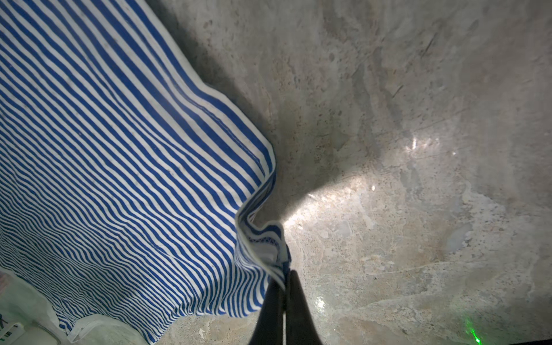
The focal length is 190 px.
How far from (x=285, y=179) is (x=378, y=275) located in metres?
0.09

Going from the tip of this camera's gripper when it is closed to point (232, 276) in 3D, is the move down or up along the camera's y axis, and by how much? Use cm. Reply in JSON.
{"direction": "down", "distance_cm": 3.4}

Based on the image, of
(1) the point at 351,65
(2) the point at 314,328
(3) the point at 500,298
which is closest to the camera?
(2) the point at 314,328

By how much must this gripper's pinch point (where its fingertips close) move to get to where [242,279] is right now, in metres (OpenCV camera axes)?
(-0.032, 0.034, 0.065)

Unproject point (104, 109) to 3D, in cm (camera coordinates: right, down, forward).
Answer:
(-11.5, -3.6, 12.5)

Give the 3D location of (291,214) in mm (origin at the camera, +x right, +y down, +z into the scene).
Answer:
(6, 28, 129)

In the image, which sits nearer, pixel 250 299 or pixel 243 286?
pixel 250 299

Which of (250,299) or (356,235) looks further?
(356,235)

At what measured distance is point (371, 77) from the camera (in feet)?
0.28

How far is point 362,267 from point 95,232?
0.25 meters

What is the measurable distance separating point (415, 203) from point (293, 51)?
97 mm

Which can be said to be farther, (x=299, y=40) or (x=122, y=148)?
(x=122, y=148)

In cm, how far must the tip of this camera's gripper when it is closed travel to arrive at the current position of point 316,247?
4.7

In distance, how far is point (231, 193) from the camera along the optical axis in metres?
0.13

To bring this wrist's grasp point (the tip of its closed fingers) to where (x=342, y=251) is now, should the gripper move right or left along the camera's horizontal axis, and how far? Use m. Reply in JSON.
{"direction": "right", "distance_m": 0.041}

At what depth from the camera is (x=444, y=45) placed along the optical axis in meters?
0.08

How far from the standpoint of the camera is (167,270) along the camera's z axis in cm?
19.1

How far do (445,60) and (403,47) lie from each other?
0.02 metres

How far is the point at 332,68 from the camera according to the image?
8.9 centimetres

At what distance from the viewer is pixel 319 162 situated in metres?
0.11

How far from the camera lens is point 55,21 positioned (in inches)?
4.19

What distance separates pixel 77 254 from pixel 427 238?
34.3cm

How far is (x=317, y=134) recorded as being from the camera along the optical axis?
10.3cm

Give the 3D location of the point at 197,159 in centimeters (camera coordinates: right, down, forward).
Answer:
(-5.5, -0.6, 12.5)

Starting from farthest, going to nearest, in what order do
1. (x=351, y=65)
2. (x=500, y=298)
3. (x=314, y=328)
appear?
(x=500, y=298) > (x=351, y=65) > (x=314, y=328)

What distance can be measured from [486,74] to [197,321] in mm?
311

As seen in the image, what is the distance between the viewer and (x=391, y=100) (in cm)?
8.8
